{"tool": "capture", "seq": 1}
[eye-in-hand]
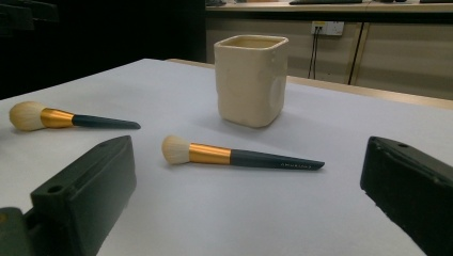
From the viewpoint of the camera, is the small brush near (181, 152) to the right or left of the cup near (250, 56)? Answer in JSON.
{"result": "left"}
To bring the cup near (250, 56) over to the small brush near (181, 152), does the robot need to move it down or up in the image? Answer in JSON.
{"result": "down"}
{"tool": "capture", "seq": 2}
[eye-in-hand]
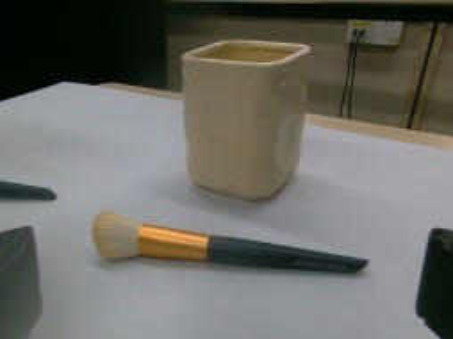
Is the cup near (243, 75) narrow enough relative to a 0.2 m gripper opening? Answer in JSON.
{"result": true}
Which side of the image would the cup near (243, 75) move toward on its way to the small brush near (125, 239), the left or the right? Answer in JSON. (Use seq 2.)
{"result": "left"}
